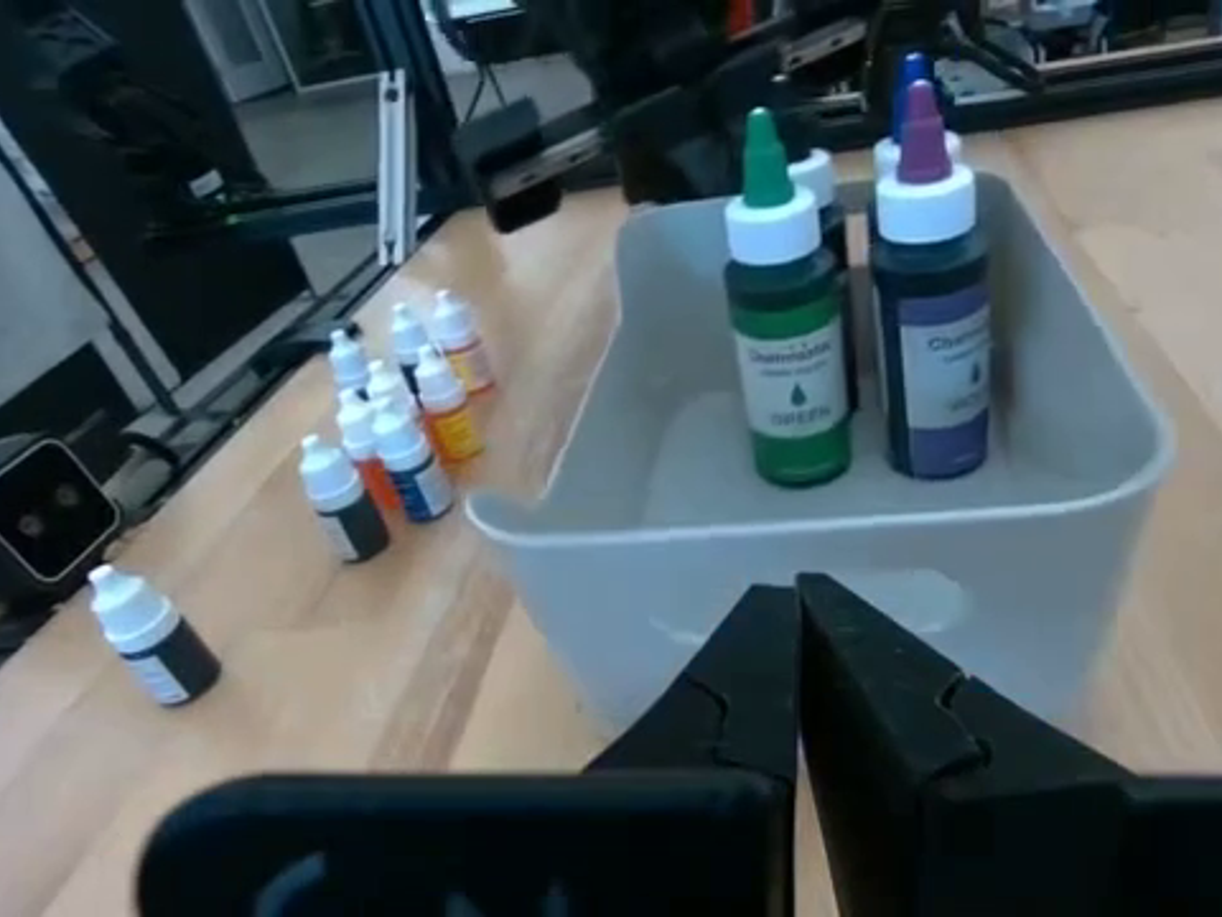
the green-capped bottle seen at [780, 268] measured width - 1.2 inches.
the purple-capped bottle seen at [927, 255] measured width - 1.2 inches.
the purple-capped bottle seen at [927, 255] longest dimension - 4.5 inches.
the green-capped bottle seen at [780, 268] overall length - 4.5 inches.
